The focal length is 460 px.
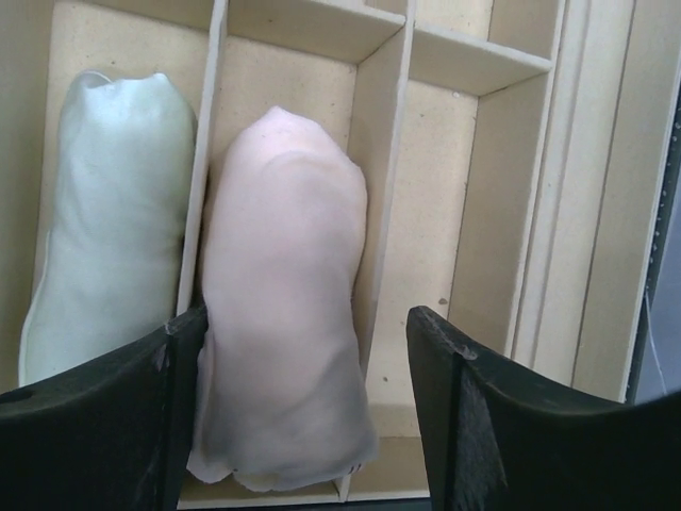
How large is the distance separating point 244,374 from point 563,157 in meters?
0.138

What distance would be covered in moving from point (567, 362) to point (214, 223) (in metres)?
0.145

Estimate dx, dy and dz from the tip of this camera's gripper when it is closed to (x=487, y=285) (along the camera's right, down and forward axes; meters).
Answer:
(0.070, -0.007, 0.040)

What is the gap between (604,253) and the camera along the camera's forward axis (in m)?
0.176

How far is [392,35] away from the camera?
158 millimetres

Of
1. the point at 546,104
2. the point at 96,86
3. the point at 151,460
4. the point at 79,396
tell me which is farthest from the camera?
the point at 546,104

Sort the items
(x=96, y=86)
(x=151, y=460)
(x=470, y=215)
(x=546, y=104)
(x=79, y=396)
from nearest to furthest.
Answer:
(x=79, y=396), (x=151, y=460), (x=96, y=86), (x=546, y=104), (x=470, y=215)

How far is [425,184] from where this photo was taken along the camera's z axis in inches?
8.06

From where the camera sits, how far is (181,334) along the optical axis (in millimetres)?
116

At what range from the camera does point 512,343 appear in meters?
0.176

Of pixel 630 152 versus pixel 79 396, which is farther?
pixel 630 152

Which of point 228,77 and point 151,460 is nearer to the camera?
point 151,460

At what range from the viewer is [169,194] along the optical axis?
5.29 inches

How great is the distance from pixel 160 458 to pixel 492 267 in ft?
0.459

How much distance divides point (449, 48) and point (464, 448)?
0.134 meters

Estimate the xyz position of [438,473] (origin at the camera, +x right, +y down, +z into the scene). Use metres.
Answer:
(0.024, 0.052, 0.110)

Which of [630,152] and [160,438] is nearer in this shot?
[160,438]

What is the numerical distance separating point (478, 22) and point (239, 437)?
0.195m

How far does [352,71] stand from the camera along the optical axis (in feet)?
0.619

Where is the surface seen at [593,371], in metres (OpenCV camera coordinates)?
(0.097, 0.044, 0.177)

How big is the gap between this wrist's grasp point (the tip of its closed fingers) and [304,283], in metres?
0.022

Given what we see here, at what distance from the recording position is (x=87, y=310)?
0.413 feet

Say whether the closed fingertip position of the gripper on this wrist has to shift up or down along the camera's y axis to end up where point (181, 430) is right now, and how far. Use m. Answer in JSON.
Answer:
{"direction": "down", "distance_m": 0.025}

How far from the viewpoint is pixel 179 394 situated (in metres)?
0.113

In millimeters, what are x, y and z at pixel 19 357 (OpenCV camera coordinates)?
(-97, 31, 137)

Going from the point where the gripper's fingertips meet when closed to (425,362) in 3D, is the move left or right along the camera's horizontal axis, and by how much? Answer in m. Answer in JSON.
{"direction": "right", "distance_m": 0.033}

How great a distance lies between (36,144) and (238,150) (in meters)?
0.075
